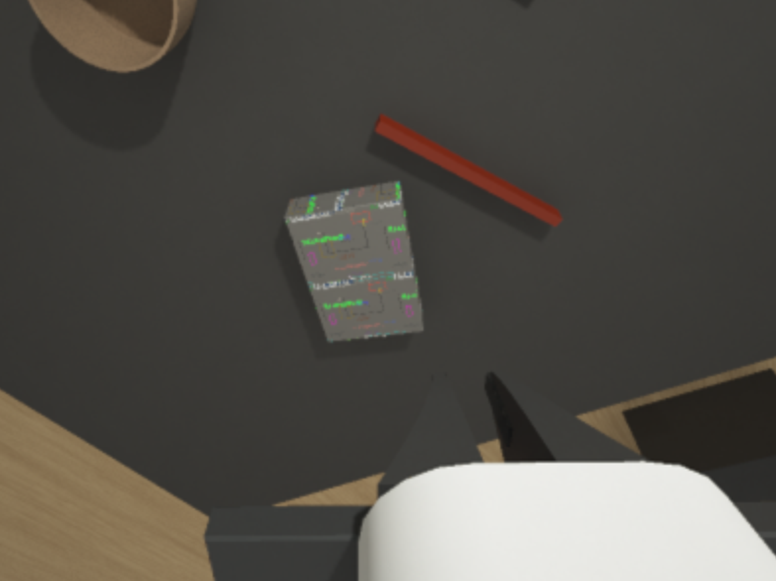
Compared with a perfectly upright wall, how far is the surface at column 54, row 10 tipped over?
2°

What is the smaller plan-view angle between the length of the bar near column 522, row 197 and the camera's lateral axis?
30°

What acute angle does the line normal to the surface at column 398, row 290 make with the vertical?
0°

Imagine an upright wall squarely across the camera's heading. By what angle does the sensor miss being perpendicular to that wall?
40°

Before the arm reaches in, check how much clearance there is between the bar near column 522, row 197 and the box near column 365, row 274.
0.036 meters

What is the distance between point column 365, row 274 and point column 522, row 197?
0.157 meters

